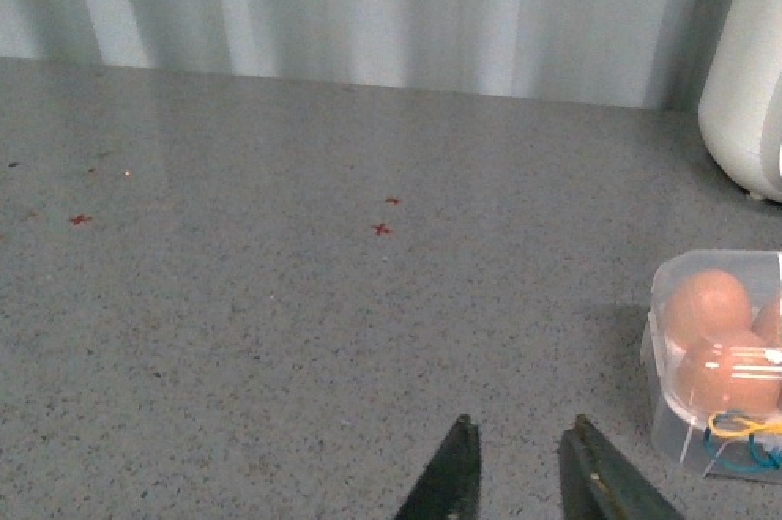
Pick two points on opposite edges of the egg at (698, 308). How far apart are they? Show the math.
True span ~ 4.0 cm
Edges: (664, 318), (746, 294)
Apparent span = sqrt((746 - 664)**2 + (318 - 294)**2) = 85 px
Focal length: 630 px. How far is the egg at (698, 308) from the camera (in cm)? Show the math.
Distance from the camera = focal length * true span / apparent span = 630 * 4.0 / 85 = 29.6 cm
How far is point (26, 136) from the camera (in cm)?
54.8
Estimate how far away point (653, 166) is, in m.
0.580
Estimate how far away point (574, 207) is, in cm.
49.7
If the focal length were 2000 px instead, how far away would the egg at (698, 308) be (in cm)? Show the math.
Distance from the camera = focal length * true span / apparent span = 2000 * 4.0 / 85 = 94.1 cm
